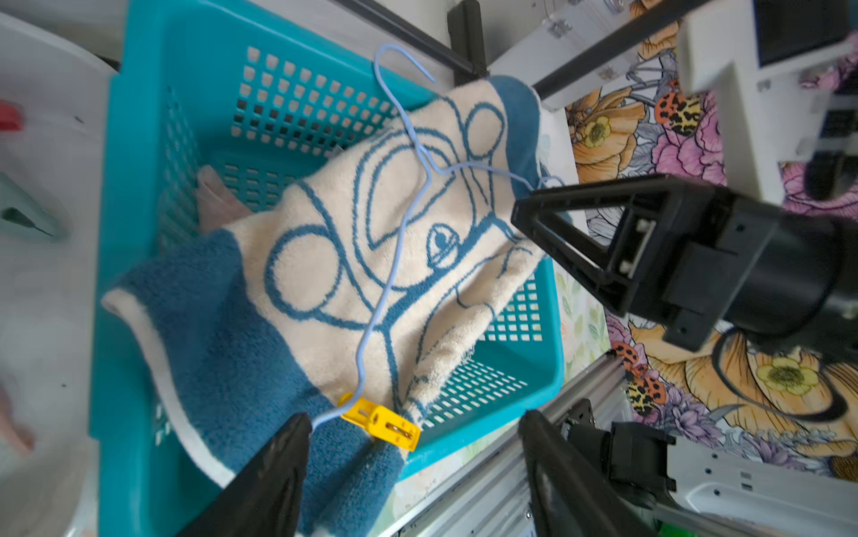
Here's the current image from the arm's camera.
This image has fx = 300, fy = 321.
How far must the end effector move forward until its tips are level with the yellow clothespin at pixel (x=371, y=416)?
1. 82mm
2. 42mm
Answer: 2
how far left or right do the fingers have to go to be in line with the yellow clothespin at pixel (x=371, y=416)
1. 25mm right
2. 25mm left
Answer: 2
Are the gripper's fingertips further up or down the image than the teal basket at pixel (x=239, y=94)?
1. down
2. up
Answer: 1
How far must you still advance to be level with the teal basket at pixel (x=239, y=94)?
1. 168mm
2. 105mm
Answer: 1
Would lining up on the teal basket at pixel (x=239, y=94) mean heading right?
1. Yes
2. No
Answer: 2
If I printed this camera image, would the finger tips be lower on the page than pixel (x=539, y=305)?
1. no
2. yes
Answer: 2
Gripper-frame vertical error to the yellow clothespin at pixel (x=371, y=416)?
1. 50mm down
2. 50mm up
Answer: 1
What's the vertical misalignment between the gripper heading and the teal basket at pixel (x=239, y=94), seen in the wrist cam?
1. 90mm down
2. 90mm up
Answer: 2
